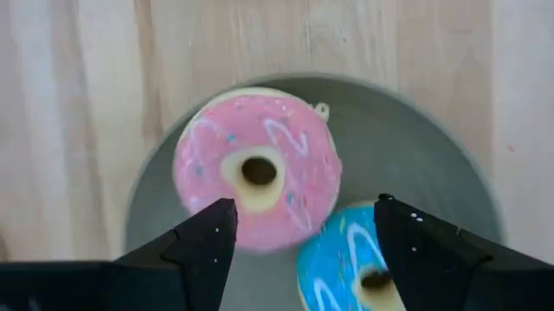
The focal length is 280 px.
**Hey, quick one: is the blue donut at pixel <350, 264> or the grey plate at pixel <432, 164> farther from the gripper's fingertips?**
the grey plate

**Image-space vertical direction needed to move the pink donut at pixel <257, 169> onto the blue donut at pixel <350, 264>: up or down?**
down

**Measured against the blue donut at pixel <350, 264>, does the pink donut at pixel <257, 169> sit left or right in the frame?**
left

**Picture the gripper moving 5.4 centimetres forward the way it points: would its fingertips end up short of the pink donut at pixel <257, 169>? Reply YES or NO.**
NO

